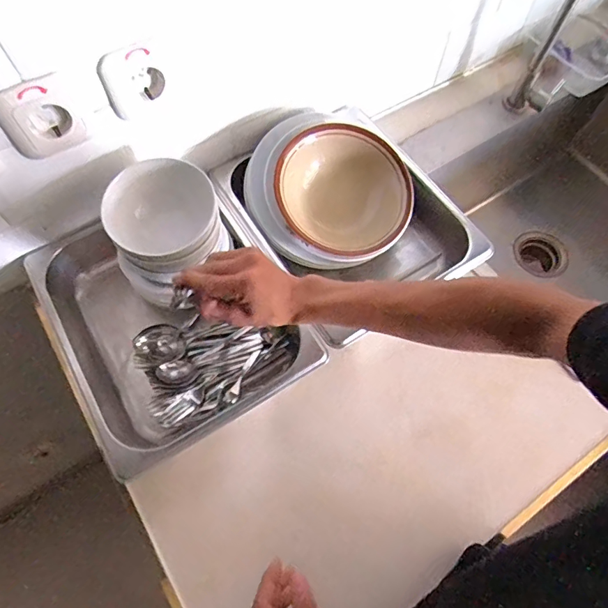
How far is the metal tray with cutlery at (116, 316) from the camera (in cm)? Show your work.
Edge pixels: (100, 448), (317, 339)
Real size ≈ 31.4 cm
Size in pixels = √((317 − 100)² + (448 − 339)²) = 243 px
Focal length ≈ 440 px
Depth = focal length × real size ÷ size in pixels = 440 × 31.4 ÷ 243 = 56.9 cm
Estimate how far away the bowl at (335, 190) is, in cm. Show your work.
Edge pixels: (273, 190), (413, 190)
Real size ≈ 18.2 cm
Size in pixels = 413 − 273 = 140 px
Depth = focal length × real size ÷ size in pixels = 440 × 18.2 ÷ 140 = 57.2 cm
